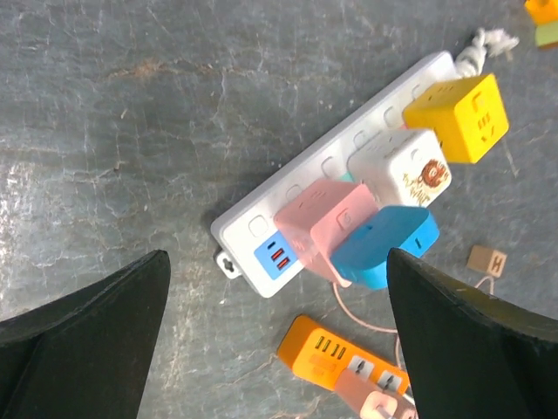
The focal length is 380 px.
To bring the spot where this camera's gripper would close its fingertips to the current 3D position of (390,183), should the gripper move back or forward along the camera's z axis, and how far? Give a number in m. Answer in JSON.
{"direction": "forward", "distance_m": 0.144}

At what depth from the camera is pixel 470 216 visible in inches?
18.72

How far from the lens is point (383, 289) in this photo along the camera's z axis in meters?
0.422

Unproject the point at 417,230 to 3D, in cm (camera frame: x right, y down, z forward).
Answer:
(8.5, 1.3, 23.1)

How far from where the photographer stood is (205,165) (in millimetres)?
313

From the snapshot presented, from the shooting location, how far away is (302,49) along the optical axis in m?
0.340

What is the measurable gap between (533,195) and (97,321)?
0.605 metres

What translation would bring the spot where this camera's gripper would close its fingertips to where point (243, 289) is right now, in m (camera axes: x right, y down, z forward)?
(-0.031, 0.053, 0.194)

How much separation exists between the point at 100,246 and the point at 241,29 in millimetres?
207

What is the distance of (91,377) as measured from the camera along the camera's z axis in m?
0.088

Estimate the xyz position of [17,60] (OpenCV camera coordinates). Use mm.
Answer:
(-172, -98, 247)

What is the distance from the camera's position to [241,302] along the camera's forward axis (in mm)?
343

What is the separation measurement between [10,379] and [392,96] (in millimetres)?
357

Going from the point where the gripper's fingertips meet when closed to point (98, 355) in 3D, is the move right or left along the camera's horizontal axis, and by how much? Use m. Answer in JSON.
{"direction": "left", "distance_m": 0.043}

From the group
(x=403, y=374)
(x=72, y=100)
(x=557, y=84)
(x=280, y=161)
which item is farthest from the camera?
(x=557, y=84)

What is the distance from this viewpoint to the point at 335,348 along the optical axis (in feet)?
1.180

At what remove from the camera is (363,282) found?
233mm

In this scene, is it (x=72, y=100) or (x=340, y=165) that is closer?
(x=72, y=100)

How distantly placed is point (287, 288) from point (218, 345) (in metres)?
0.082

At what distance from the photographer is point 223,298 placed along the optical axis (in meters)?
0.335

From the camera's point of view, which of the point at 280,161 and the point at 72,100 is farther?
the point at 280,161

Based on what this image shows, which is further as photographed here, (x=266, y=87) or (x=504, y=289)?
(x=504, y=289)

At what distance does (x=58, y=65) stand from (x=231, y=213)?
160mm

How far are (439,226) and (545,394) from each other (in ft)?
1.374

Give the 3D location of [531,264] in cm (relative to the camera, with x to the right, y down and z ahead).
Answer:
(37.6, 8.3, 55.5)

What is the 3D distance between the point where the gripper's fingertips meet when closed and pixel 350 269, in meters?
0.104

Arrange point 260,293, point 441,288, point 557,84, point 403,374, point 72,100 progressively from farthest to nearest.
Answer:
point 557,84 → point 403,374 → point 260,293 → point 72,100 → point 441,288
